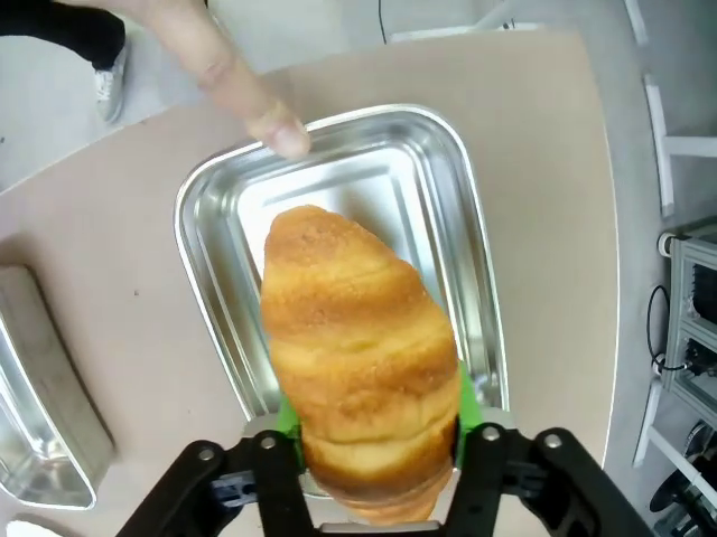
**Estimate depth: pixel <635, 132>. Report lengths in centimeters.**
~101.5 centimetres

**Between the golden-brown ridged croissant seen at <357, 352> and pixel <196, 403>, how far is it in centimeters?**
~18.9 centimetres

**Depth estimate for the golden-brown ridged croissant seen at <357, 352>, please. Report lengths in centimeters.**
~10.2 centimetres

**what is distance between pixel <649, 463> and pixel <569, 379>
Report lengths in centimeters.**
~189.6 centimetres

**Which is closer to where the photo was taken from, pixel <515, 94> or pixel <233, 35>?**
pixel <515, 94>

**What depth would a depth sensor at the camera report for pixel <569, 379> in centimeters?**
~25.4 centimetres

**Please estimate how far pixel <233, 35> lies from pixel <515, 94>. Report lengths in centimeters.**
~98.4 centimetres

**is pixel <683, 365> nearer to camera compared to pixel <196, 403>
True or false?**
false

